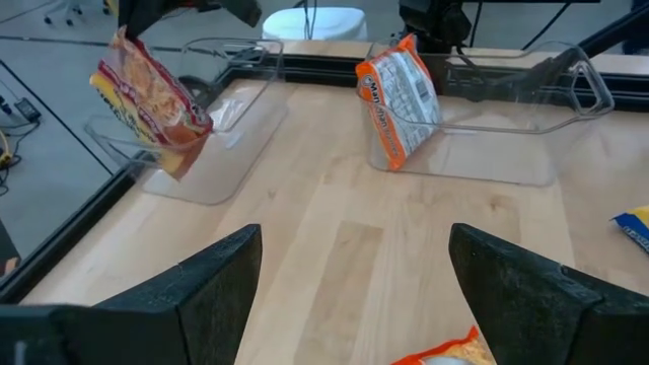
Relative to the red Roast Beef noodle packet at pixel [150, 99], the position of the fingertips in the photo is lower.
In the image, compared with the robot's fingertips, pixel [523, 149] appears higher.
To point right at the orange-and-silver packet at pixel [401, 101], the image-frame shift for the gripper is up.
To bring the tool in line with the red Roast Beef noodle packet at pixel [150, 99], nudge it left.
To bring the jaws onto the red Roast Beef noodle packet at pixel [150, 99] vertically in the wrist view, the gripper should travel 26 mm up.
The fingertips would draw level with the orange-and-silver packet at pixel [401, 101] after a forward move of 319 mm.
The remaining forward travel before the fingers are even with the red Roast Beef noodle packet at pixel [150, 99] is 221 mm.
